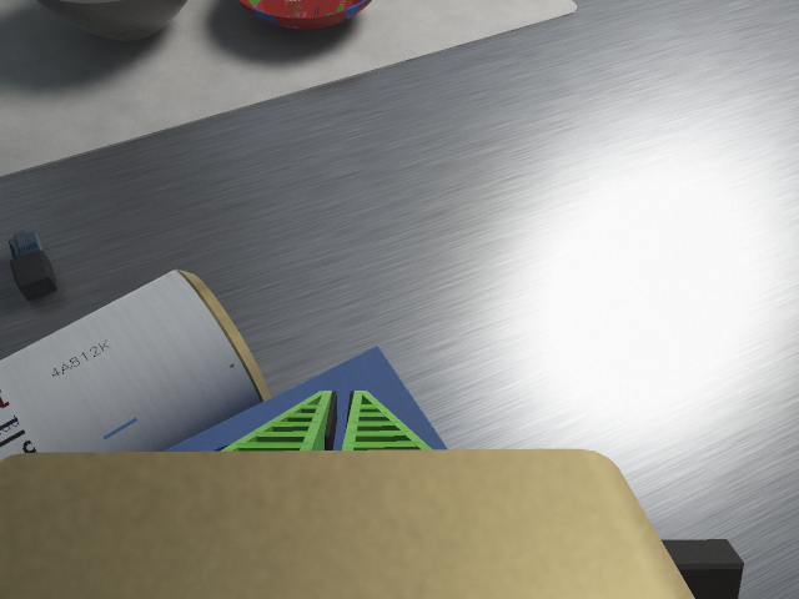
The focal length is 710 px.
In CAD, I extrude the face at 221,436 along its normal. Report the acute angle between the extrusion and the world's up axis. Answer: 0 degrees.
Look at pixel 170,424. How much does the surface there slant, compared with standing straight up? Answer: 32 degrees.
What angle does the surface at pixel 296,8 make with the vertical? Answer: 90 degrees.
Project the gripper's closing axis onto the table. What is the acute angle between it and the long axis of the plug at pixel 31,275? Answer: 63 degrees.
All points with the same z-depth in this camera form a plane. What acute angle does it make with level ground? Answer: 36 degrees.
